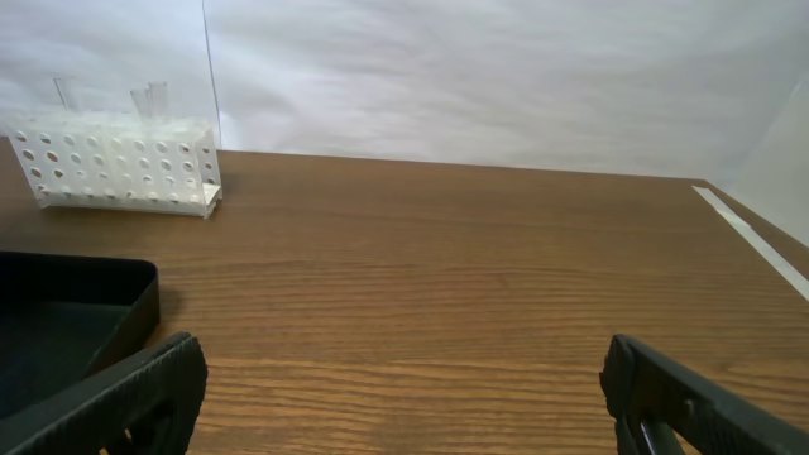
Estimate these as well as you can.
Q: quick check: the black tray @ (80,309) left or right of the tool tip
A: left
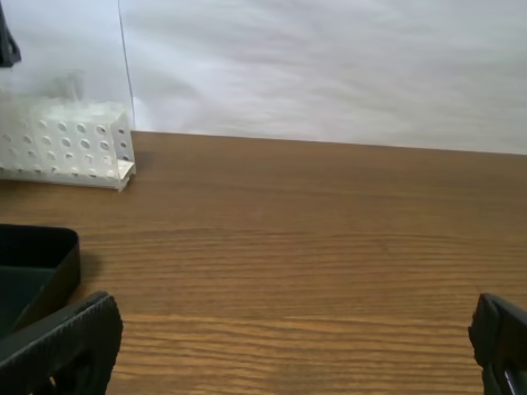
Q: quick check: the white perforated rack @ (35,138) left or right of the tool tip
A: left
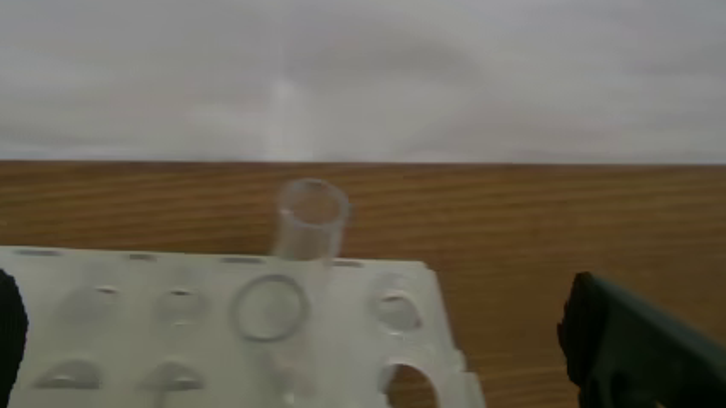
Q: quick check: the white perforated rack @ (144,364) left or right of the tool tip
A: left
